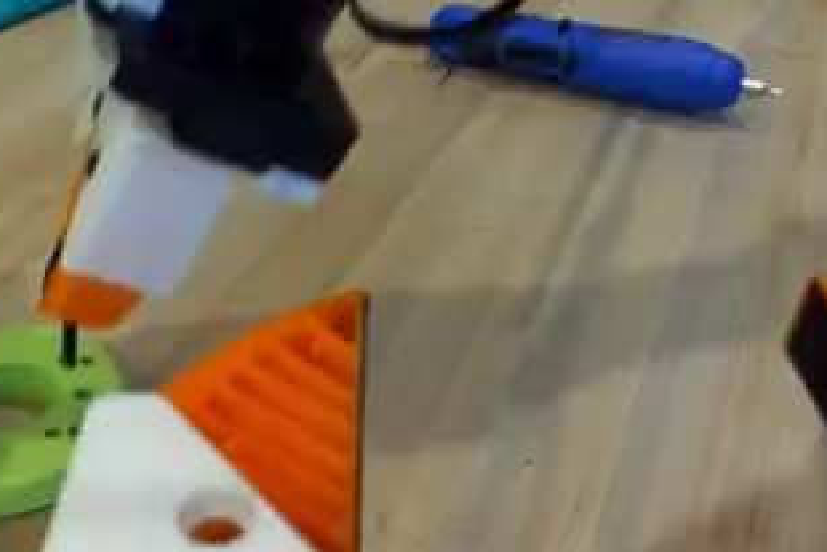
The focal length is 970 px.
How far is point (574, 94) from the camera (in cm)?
64.5
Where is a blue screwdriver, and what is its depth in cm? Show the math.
Location: (660, 70)
Opposite edges: (601, 94), (611, 28)
Apparent size = √((611 - 601)² + (94 - 28)²) = 67 px
Real size ≈ 4.2 cm
Depth = focal length · real size / apparent size = 970 · 4.2 / 67 = 60.8 cm
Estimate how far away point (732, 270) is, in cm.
49.4
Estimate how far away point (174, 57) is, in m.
0.252
